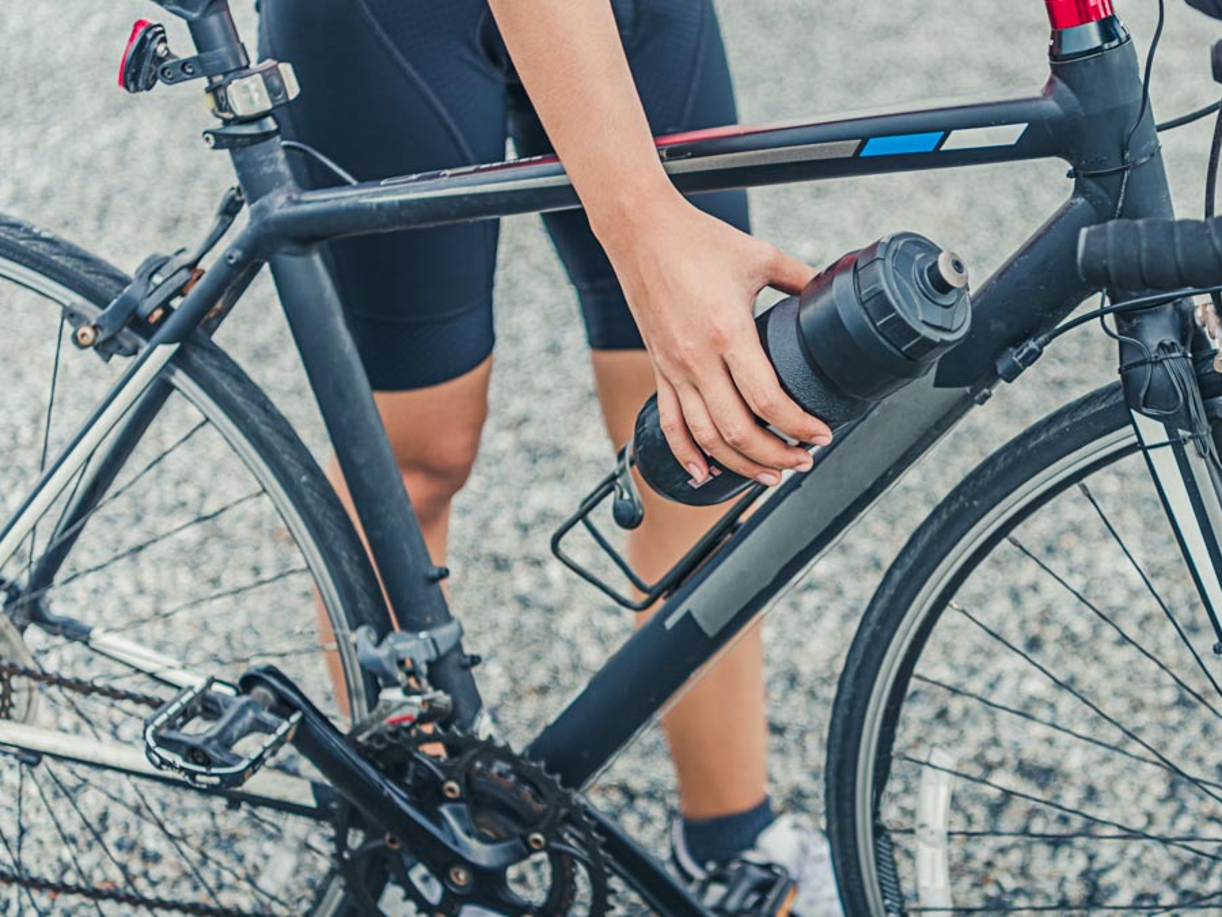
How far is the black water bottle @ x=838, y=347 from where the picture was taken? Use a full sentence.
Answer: In camera coordinates, the black water bottle @ x=838, y=347 has a depth of 117.9 cm.
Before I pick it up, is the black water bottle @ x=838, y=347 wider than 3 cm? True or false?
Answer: True
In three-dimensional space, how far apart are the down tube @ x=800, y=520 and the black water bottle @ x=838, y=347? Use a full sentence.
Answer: distance from the down tube @ x=800, y=520 to the black water bottle @ x=838, y=347 is roughly 21.7 cm
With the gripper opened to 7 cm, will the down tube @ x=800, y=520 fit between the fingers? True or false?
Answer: True
